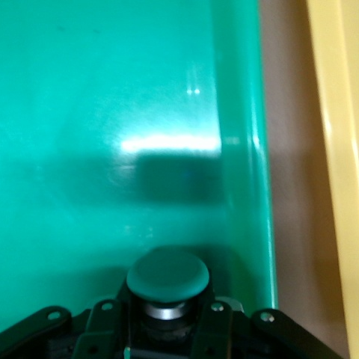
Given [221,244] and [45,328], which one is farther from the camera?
[221,244]

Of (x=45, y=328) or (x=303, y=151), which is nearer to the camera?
(x=45, y=328)

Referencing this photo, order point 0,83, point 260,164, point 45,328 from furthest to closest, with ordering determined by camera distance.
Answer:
point 0,83 > point 260,164 > point 45,328

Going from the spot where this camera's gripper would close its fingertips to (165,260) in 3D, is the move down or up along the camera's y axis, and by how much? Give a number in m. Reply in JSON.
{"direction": "up", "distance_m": 0.020}

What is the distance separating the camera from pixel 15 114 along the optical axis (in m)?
0.169

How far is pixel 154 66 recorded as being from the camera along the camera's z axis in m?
0.162

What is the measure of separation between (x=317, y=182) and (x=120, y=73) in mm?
125

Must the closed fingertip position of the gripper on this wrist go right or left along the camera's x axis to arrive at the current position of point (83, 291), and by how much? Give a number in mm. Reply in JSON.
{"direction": "left", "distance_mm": 53}

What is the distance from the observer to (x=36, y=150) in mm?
169

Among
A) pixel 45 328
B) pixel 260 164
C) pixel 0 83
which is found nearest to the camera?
pixel 45 328

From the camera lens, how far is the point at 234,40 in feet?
0.487

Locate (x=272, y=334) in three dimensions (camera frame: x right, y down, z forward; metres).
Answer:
(0.032, 0.054, 0.098)

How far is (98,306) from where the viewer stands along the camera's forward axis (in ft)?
0.388

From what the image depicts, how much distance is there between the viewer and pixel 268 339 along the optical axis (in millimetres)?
97

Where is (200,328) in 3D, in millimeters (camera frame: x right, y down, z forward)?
(8, 54, 104)

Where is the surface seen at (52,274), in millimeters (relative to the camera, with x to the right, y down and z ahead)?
(-76, 56, 174)

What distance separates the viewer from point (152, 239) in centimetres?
16.9

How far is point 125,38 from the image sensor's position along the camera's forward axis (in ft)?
0.531

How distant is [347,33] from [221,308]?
15.7cm

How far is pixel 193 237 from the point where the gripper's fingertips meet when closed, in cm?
3.0

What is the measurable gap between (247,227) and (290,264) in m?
0.038

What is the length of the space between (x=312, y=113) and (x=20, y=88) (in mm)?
163

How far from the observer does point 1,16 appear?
165mm

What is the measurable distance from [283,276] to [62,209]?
13.4cm

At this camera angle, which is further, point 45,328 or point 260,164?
point 260,164

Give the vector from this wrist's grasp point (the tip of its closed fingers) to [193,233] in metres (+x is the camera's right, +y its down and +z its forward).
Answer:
(0.013, -0.029, 0.002)

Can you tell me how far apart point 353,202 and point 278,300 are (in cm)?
7.3
